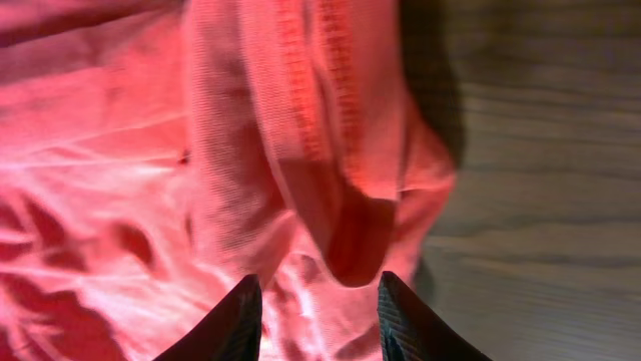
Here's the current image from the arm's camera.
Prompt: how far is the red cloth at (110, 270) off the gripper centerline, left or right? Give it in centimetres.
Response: 13.8 cm left

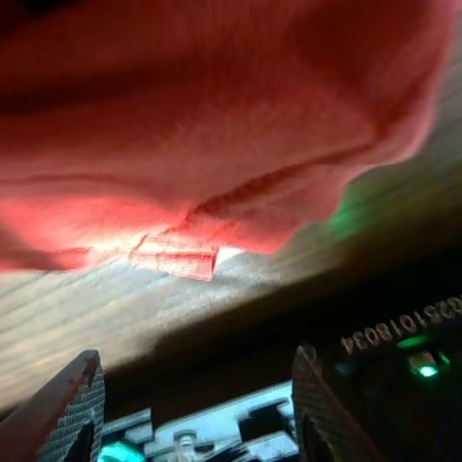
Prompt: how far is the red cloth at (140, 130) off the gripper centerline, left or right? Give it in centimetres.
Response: 1.2 cm left

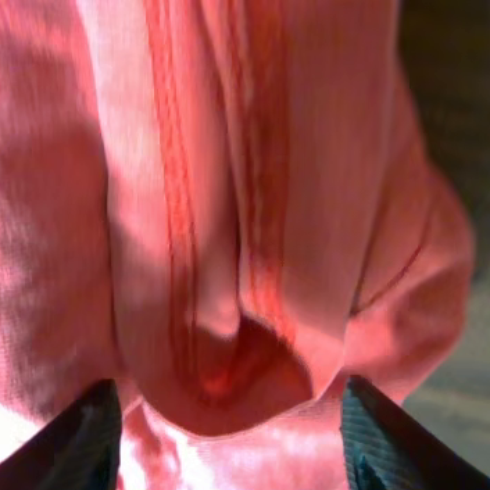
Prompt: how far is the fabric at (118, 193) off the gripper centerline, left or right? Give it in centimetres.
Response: 2.3 cm left

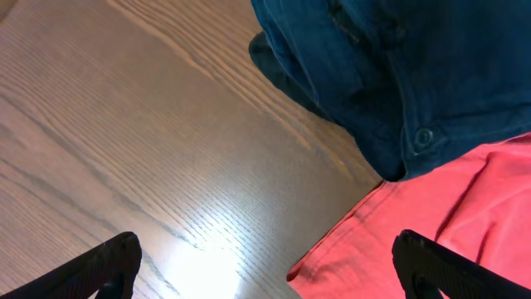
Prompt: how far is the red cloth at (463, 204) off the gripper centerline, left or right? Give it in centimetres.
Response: 23.8 cm right

